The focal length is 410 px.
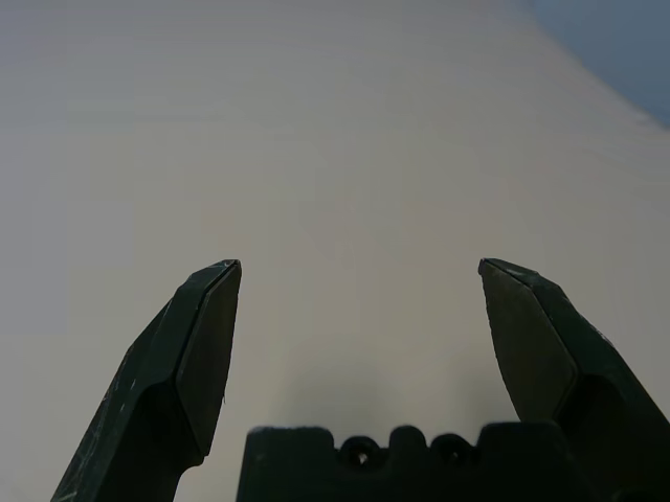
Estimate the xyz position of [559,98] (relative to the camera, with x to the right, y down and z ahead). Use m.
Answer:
(0.257, -0.170, 0.453)

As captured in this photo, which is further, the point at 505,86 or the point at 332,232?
the point at 505,86

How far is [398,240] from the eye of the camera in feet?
0.906

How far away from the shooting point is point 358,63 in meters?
0.548

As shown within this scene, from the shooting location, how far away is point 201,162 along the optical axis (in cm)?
35.7

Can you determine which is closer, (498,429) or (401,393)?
(498,429)

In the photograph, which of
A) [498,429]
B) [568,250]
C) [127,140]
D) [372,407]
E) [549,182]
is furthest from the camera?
[127,140]

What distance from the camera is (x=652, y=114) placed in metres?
0.423

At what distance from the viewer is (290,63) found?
0.551 m

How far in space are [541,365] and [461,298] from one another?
0.500ft

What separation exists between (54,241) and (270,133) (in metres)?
0.206

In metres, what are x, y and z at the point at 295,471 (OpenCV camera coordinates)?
(-0.005, 0.030, 0.056)

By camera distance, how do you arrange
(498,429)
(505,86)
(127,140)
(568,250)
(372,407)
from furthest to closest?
(505,86), (127,140), (568,250), (372,407), (498,429)

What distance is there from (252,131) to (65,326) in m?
0.247

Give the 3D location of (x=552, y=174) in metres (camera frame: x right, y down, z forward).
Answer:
(0.183, -0.064, 0.335)

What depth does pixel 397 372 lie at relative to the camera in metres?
0.202

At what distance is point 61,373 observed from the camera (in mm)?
204

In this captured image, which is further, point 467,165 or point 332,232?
point 467,165

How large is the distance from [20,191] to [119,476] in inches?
13.78

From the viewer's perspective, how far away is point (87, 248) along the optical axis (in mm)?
274

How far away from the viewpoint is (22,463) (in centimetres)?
17.3

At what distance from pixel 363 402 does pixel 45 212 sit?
10.81 inches

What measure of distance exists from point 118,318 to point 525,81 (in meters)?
0.504
